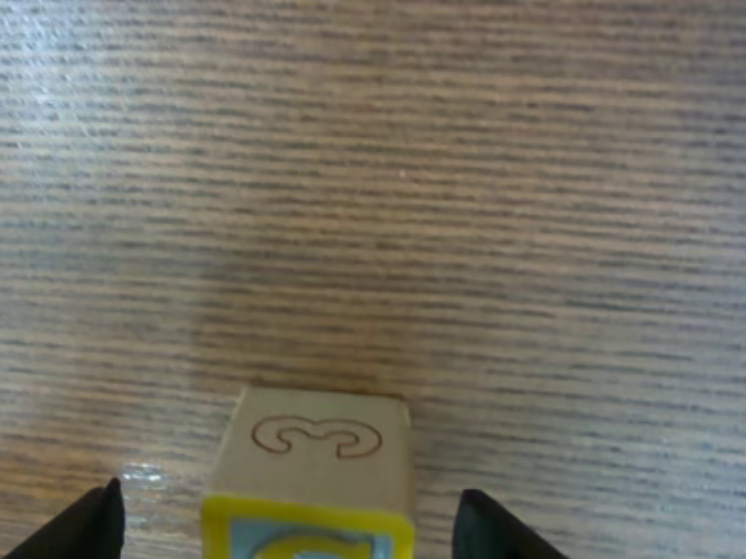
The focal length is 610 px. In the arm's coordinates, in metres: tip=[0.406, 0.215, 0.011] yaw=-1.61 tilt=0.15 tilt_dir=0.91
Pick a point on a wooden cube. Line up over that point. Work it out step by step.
Wooden cube: pixel (308, 505)
Going straight down, the gripper lands at: (286, 518)
Offset right in the picture ≈ 0.005 m
Offset up in the picture ≈ 0.010 m
Picture right, in the arm's axes = (cos(yaw), sin(yaw)) = (cos(-1.61), sin(-1.61)) = (-0.039, -0.999)
Picture up, in the arm's axes = (-sin(yaw), cos(yaw)) = (0.999, -0.039)
Move = offset right × picture right + offset up × picture up = 0.005 × (-0.039, -0.999) + 0.010 × (0.999, -0.039) = (0.010, -0.005) m
Goal = tip + move = (0.406, 0.215) + (0.010, -0.005) = (0.416, 0.210) m
Distance to move = √(0.010² + (-0.005)²) = 0.011 m
Already lined up (within 0.02 m)? 0.011 < 0.02, so yes
